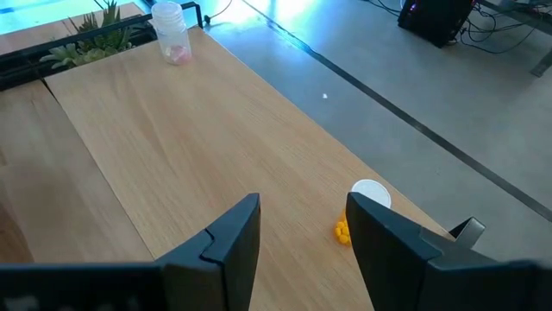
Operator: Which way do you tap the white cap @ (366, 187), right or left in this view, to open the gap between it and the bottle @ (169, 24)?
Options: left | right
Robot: right
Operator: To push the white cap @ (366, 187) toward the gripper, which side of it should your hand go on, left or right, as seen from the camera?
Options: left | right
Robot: right
